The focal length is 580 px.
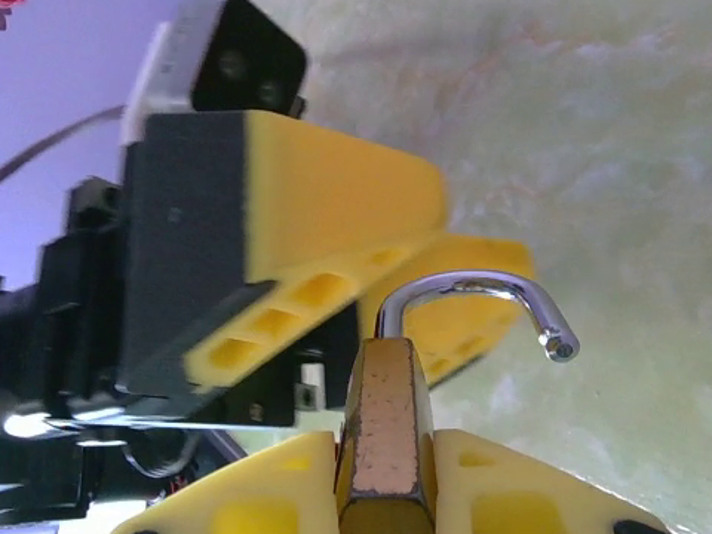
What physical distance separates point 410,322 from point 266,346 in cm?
5.0

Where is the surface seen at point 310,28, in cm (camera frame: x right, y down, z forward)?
(-3.4, -17.7, 42.1)

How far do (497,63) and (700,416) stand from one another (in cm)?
17.3

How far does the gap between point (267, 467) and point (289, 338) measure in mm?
41

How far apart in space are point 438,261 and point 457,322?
1.7 cm

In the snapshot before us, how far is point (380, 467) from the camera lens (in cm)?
7.4

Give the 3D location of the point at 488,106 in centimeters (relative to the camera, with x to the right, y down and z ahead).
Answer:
(6.3, -7.6, 26.8)

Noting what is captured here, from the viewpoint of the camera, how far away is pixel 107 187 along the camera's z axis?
0.489ft

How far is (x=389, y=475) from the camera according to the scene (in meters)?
0.072

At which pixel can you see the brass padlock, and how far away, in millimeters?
[384, 414], 83 millimeters

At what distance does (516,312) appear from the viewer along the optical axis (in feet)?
0.519

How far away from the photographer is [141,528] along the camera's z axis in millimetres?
67

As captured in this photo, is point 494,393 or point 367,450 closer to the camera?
point 367,450

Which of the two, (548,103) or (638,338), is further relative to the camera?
(548,103)

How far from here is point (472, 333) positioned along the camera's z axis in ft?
0.521

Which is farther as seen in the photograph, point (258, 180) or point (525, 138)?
point (525, 138)

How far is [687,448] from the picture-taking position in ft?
0.592

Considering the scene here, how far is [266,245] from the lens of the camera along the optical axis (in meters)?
0.099
